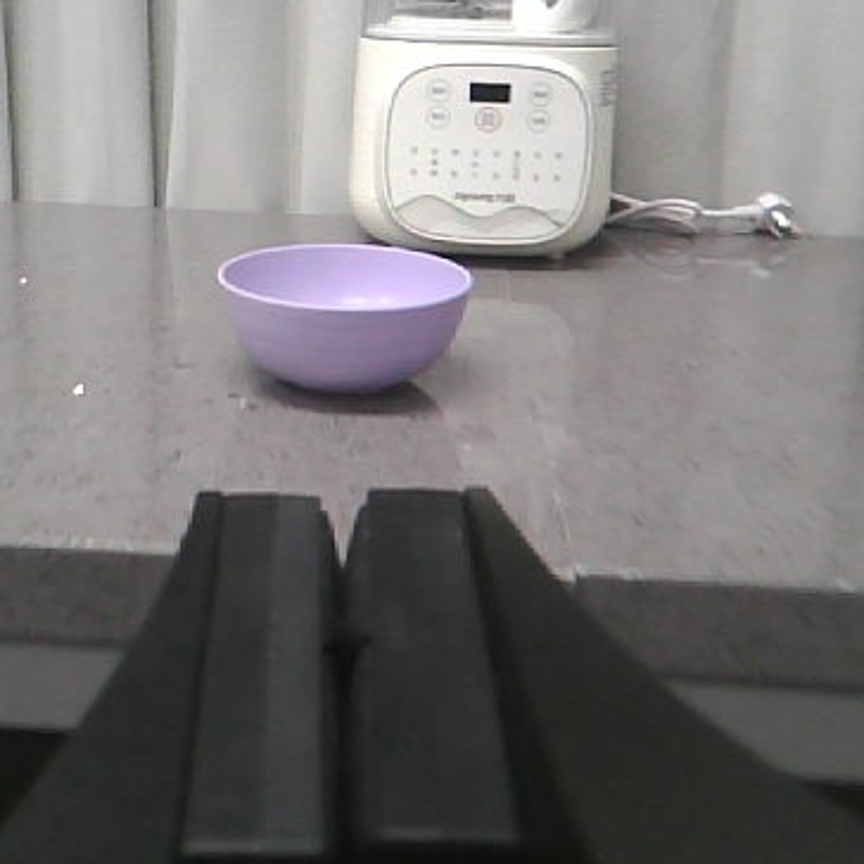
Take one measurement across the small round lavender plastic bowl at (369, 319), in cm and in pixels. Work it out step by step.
Physical size ≈ 11.2 cm
Edges: (233, 319), (459, 319)
Size in pixels = 459 - 233 = 226 px
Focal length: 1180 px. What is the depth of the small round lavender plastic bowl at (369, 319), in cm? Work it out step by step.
Distance = focal length × physical size / size in pixels = 1180 × 11.2 / 226 = 58.5 cm
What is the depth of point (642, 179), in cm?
103.9
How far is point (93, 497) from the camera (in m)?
0.48
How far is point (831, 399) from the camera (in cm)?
62.1
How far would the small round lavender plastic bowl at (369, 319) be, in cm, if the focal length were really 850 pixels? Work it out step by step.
Distance = focal length × physical size / size in pixels = 850 × 11.2 / 226 = 42.1 cm
